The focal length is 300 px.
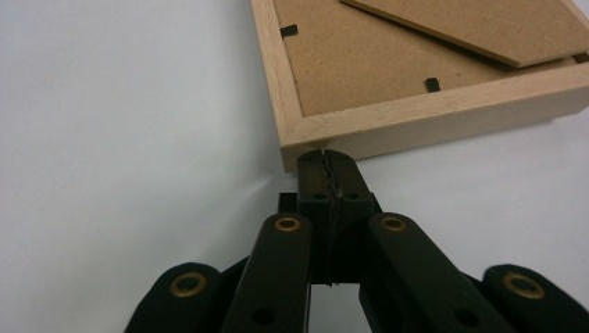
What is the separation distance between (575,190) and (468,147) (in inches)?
1.65

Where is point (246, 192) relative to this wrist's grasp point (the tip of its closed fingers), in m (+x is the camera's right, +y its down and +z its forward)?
(-0.030, 0.009, 0.013)

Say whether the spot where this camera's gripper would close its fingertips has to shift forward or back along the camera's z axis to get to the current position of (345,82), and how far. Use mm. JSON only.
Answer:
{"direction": "forward", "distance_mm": 25}

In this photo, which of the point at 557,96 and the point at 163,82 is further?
the point at 163,82

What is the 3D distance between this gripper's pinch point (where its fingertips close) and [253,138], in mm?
39

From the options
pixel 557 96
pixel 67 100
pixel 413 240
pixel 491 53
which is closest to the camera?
pixel 413 240

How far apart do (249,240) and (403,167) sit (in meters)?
0.072

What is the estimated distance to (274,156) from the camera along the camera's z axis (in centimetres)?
13.1

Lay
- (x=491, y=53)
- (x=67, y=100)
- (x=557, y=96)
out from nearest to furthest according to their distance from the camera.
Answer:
(x=557, y=96)
(x=491, y=53)
(x=67, y=100)

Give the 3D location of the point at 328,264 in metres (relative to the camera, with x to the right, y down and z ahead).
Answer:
(0.009, 0.025, 0.078)

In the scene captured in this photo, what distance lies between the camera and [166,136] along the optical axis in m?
0.135

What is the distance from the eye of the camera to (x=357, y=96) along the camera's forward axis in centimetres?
13.1

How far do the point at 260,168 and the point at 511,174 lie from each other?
0.105 m

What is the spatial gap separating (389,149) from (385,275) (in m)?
0.071

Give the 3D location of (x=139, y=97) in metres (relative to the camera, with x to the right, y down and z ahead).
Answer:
(-0.074, -0.033, 0.144)

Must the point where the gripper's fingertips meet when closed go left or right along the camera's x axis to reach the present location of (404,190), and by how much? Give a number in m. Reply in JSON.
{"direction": "right", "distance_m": 0.036}

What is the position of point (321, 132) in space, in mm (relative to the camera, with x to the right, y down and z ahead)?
(9, -11, 98)

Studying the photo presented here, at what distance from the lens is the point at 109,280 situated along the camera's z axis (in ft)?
0.371

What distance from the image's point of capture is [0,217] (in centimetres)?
12.4

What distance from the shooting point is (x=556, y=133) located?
13.1 centimetres

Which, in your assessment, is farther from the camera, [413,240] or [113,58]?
[113,58]

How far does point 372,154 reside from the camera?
5.01 inches

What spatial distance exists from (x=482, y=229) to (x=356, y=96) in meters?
0.074

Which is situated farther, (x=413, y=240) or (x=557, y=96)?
(x=557, y=96)

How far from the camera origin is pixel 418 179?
12.7 cm

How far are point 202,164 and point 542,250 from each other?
0.139m

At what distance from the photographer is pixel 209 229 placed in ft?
0.391
